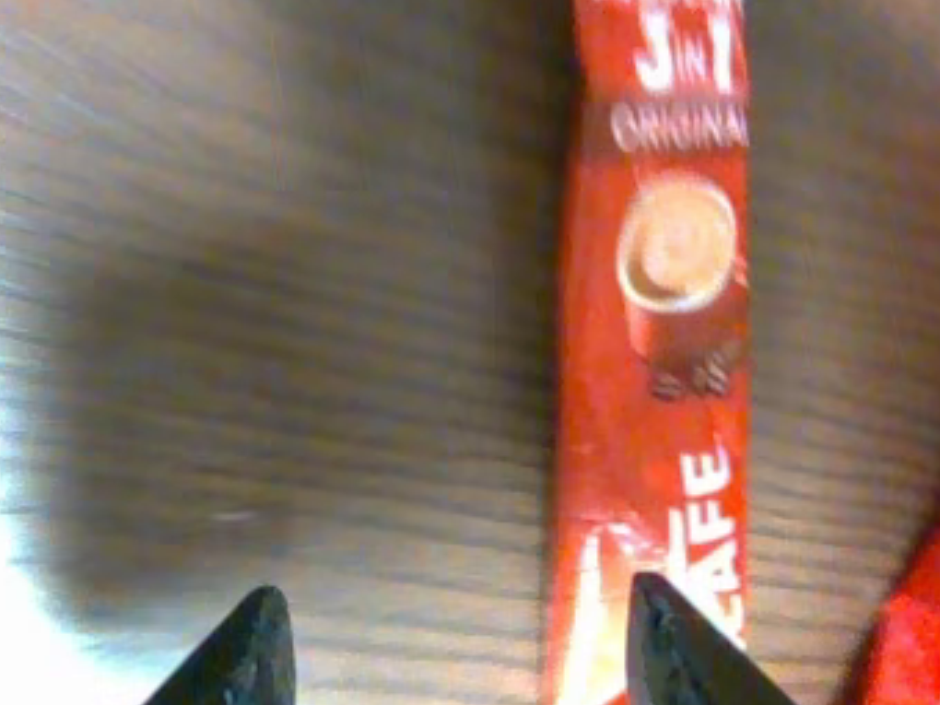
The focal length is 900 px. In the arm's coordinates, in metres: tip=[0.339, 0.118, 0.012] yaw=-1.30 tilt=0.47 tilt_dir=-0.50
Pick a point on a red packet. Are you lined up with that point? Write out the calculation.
Red packet: pixel (653, 283)
Where the gripper would land: (380, 583)
Gap right in the image ~ 0.027 m
Gap up in the image ~ 0.039 m
Image right, in the arm's axes = (cos(yaw), sin(yaw)) = (cos(-1.30), sin(-1.30)) = (0.267, -0.964)
Image up, in the arm's axes = (-sin(yaw), cos(yaw)) = (0.964, 0.267)
Move = gap right * image right + gap up * image up = 0.027 * (0.267, -0.964) + 0.039 * (0.964, 0.267) = (0.045, -0.016) m
New position = tip + move = (0.339, 0.118) + (0.045, -0.016) = (0.384, 0.102) m
Length of the move = sqrt(0.045**2 + (-0.016)**2) = 0.048 m
Lined up (within 0.02 m)? 0.048 >= 0.02, so no
